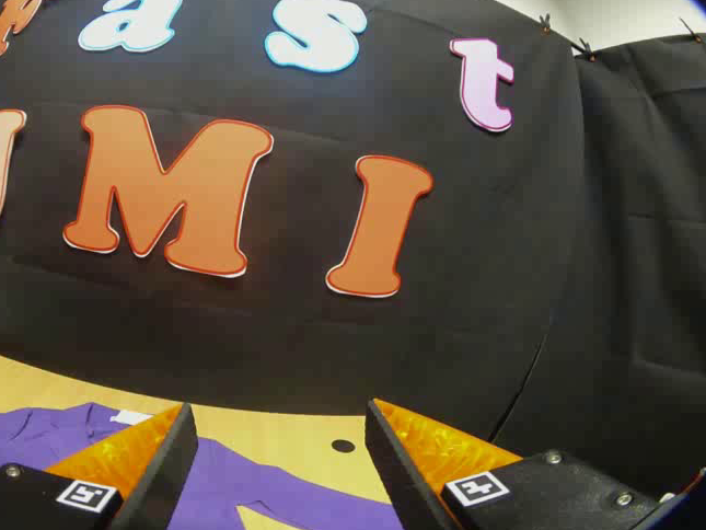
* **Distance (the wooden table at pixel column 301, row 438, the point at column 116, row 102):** 33.5 in
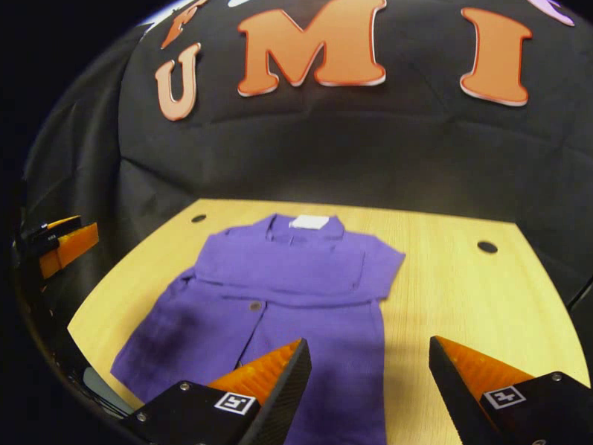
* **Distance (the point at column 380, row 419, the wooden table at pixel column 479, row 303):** 10.8 in
